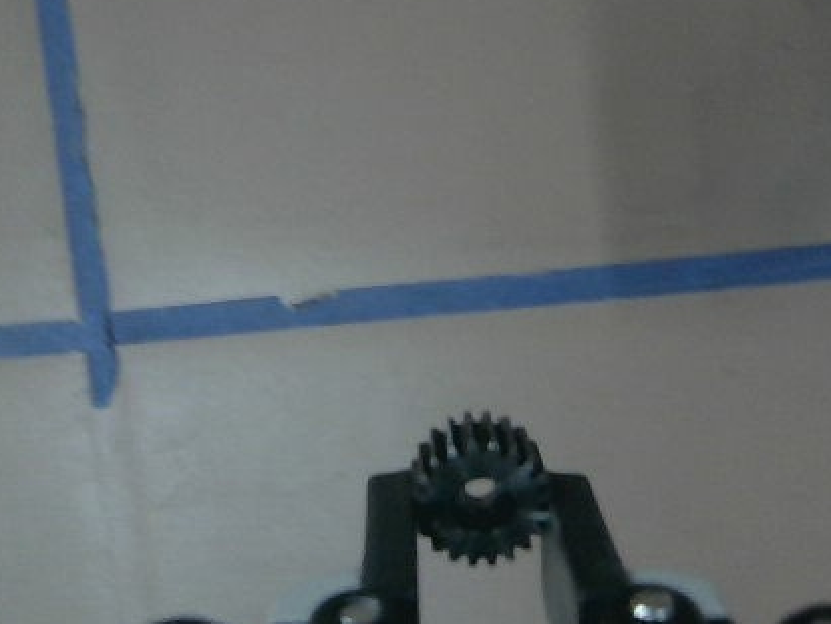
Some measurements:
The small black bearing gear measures 0.02 m across.
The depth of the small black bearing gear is 0.15 m.
